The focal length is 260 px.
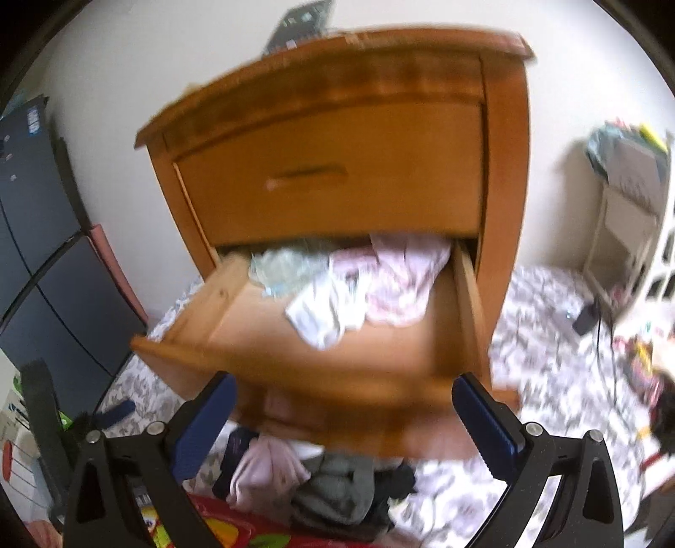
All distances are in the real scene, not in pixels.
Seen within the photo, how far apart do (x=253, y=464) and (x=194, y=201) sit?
35.9 cm

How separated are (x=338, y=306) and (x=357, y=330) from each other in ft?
0.143

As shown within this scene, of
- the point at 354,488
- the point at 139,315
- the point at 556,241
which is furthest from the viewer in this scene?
the point at 139,315

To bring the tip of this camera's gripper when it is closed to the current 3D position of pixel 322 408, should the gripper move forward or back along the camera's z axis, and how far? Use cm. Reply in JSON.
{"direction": "forward", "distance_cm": 3.7}

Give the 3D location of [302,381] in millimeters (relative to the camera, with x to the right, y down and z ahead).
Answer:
(-26, 55, 162)

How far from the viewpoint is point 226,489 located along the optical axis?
0.291 meters

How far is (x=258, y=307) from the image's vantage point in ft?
1.274

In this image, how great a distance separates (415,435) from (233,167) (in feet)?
1.107

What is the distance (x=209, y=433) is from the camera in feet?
0.260

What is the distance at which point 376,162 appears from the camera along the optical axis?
0.234 m

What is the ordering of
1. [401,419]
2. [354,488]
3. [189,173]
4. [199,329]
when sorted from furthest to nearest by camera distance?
[199,329], [189,173], [354,488], [401,419]

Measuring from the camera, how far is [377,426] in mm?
169

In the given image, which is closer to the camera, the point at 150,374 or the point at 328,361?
the point at 328,361

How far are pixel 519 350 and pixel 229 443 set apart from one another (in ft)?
1.854

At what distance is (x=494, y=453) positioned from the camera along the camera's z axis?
0.217 feet

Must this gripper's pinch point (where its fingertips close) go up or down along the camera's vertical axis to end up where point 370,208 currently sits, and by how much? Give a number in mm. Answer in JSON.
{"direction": "up", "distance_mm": 134}

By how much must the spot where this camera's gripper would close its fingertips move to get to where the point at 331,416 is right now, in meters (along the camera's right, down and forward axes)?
(-0.009, 0.049, 0.044)

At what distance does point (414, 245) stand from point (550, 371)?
36.5cm

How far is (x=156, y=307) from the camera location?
137.9cm

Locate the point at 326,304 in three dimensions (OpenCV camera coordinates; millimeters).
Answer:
(-19, 8, 310)

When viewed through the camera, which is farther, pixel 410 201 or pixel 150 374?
pixel 150 374

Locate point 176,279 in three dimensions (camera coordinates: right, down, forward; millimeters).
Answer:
(-841, -89, 1118)

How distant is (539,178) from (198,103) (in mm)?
700

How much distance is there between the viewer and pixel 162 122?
0.668 feet

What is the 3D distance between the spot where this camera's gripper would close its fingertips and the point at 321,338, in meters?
0.184

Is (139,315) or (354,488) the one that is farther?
(139,315)

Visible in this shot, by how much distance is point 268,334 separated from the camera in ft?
1.122
